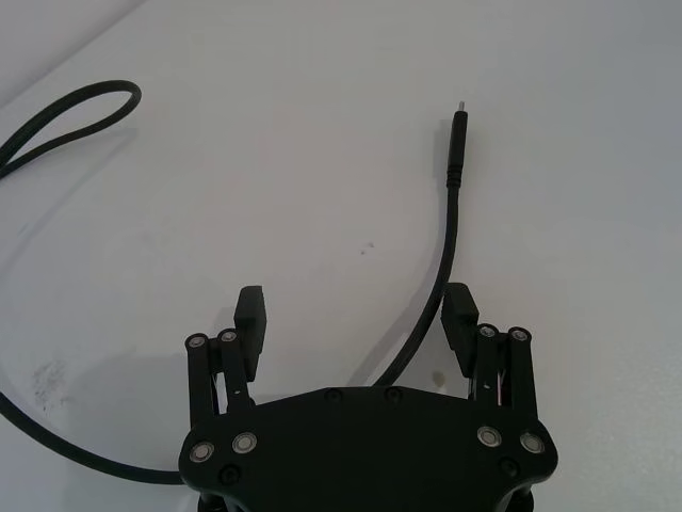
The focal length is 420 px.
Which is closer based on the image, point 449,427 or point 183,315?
point 449,427

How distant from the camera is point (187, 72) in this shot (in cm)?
28.3

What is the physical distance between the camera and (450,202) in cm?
21.3

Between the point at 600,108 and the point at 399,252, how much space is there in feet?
0.481

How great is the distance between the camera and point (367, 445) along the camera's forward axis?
95 millimetres

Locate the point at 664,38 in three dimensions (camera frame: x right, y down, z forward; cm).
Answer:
(19.9, -13.4, 25.5)

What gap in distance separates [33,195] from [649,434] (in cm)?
33.7

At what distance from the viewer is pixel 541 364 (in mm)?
183

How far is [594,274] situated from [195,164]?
222 mm

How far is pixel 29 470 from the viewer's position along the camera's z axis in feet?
0.597

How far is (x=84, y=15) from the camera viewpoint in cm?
30.6

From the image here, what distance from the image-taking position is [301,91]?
269 millimetres

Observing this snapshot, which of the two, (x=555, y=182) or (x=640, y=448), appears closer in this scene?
(x=640, y=448)

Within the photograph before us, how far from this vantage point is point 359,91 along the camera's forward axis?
267 mm

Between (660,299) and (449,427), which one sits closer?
(449,427)

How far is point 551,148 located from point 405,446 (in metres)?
0.199

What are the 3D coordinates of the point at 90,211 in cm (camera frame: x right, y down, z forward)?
(-14.3, -2.6, 23.9)

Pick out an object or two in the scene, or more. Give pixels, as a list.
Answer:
- data cable (450, 240)
